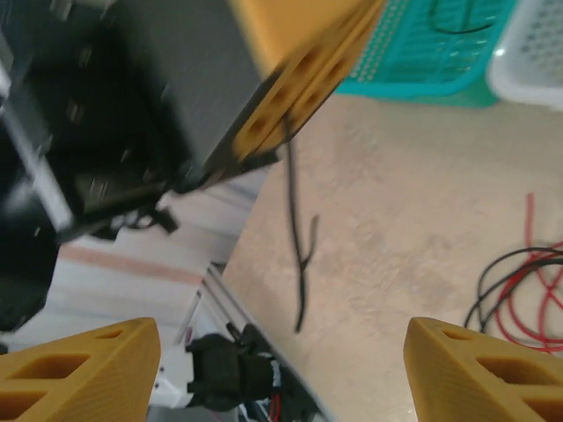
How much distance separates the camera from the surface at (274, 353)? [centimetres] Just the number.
53.6
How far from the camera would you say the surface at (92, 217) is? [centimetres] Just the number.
10.3
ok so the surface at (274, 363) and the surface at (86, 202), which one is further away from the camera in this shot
surface at (274, 363)
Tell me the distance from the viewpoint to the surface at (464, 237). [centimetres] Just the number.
37.6
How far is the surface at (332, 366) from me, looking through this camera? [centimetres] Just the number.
45.6
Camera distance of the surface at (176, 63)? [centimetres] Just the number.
9.6
